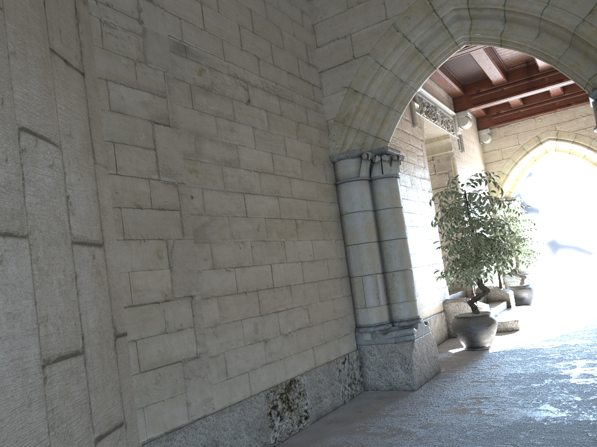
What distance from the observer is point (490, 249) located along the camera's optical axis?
188 inches

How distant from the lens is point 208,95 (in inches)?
107

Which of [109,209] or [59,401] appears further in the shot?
[109,209]

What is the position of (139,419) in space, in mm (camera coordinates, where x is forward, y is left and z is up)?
(2052, 633, -686)

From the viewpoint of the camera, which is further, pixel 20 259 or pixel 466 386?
pixel 466 386

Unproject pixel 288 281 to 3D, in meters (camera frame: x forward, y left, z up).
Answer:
(3.11, 0.06, -0.20)

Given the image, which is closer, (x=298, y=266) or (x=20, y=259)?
(x=20, y=259)

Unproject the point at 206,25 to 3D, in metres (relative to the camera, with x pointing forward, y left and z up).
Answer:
(2.80, 0.50, 1.21)

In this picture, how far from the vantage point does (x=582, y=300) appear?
7.39 meters

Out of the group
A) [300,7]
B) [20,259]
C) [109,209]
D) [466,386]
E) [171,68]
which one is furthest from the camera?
[300,7]

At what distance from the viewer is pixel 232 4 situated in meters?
3.05

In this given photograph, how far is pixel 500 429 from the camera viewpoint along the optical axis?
253cm

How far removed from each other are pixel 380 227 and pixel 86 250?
241 centimetres

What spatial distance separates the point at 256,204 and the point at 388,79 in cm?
149

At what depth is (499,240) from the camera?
16.4 feet

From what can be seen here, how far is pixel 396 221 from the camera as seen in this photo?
12.4 ft

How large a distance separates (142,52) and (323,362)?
2.09 metres

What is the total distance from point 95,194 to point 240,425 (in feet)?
4.29

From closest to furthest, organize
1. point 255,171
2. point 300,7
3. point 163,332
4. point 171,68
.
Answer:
point 163,332, point 171,68, point 255,171, point 300,7

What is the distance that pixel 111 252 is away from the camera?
79.5 inches

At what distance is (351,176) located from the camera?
3759 mm

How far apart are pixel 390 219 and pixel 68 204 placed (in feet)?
8.23

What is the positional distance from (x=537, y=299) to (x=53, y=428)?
27.3 feet
